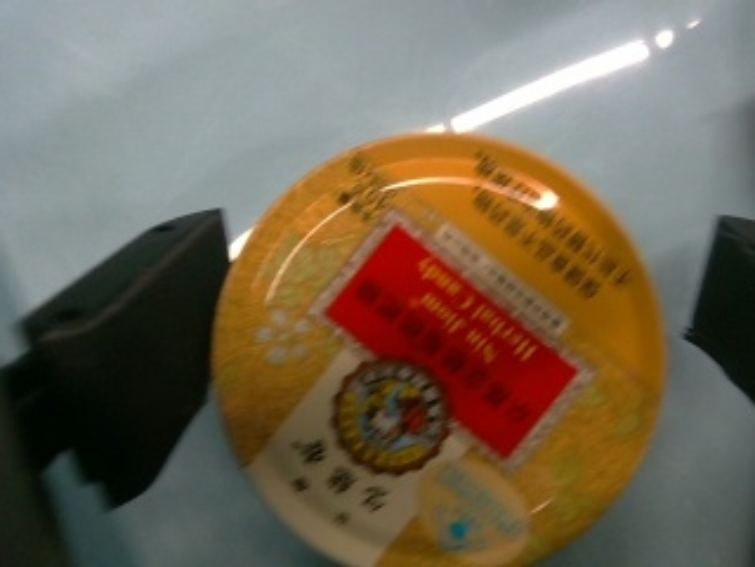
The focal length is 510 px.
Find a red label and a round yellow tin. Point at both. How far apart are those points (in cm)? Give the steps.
Red label: pixel (409, 308), depth: about 7.9 cm
Round yellow tin: pixel (440, 341), depth: about 7.9 cm
Difference across the image: about 0.7 cm
Depth difference = 7.9 - 7.9 = 0.0 cm
Total distance = sqrt(difference across the image^2 + depth difference^2) = sqrt(0.7^2 + 0.0^2) = 0.7 cm
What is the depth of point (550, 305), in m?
0.080
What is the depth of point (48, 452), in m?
0.058
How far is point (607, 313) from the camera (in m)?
0.080
